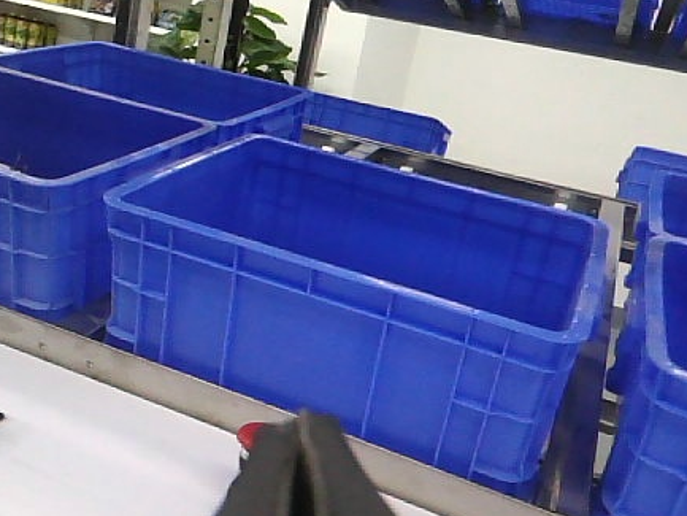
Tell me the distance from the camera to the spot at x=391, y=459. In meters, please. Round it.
0.66 m.

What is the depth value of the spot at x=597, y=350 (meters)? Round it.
0.92 m.

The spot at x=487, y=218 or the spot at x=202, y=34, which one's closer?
The spot at x=487, y=218.

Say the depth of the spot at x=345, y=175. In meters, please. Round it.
0.93 m.

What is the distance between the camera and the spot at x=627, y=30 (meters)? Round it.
2.16 m.

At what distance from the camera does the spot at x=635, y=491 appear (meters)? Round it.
0.61 m.

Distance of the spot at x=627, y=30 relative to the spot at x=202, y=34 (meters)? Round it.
1.13 m.

